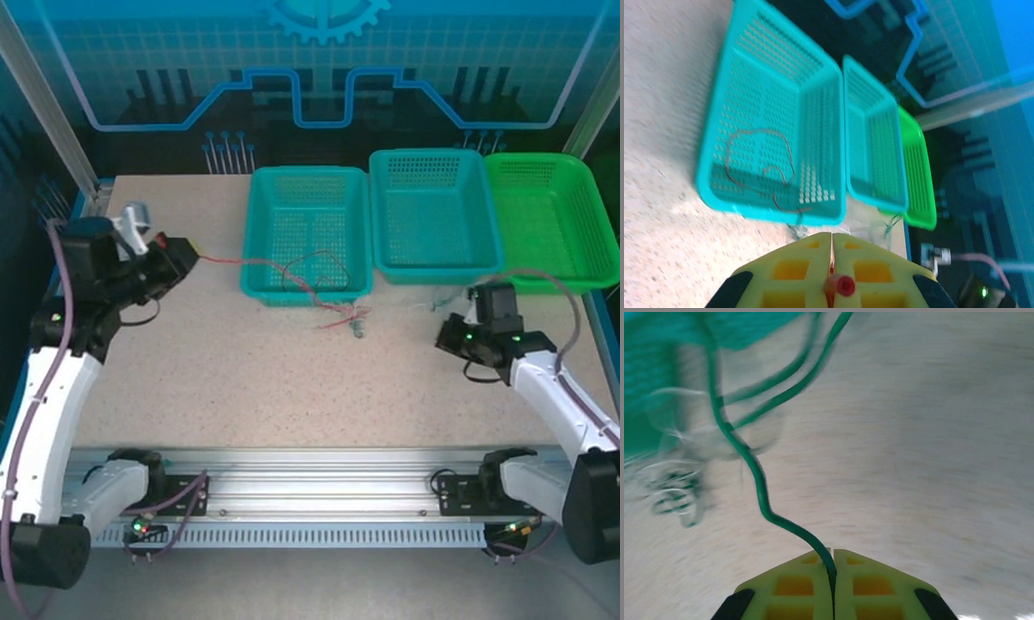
Point (810,119) and point (957,90): how much farther off is the second one?
25.2 centimetres.
How far into the scene is point (885,126), counting from the camera?
75.3 centimetres.
Depth of point (704,160) from the viewer?
27.5 centimetres.
Need depth of point (966,72) from the camera.
72.0 centimetres.
From where this photo was taken, how far away is point (988,100)?
81.8 centimetres.
